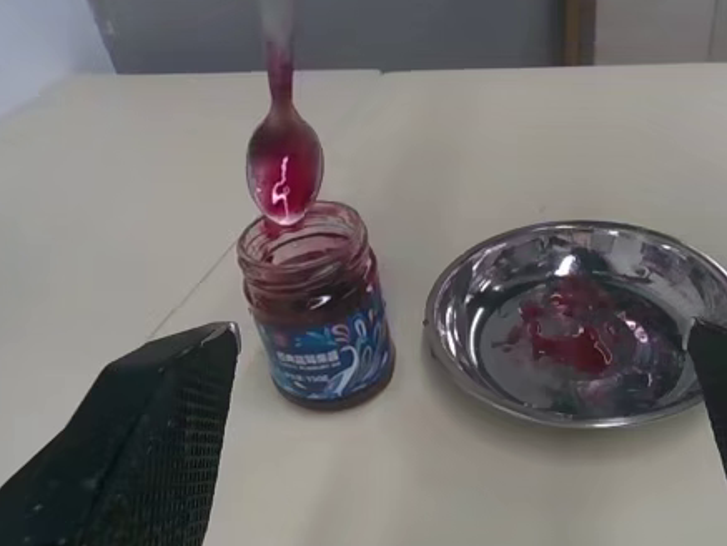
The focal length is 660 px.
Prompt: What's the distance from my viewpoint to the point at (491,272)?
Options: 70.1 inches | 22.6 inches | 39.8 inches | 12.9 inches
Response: 12.9 inches

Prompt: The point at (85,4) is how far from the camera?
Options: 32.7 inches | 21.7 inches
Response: 32.7 inches

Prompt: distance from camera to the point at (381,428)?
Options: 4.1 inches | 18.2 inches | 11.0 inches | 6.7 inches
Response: 11.0 inches

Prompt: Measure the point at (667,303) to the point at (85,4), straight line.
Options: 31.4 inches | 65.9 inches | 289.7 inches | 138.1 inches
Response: 31.4 inches

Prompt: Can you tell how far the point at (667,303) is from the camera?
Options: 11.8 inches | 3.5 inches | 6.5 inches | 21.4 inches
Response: 11.8 inches

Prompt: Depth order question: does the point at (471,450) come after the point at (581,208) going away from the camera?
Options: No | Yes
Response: No

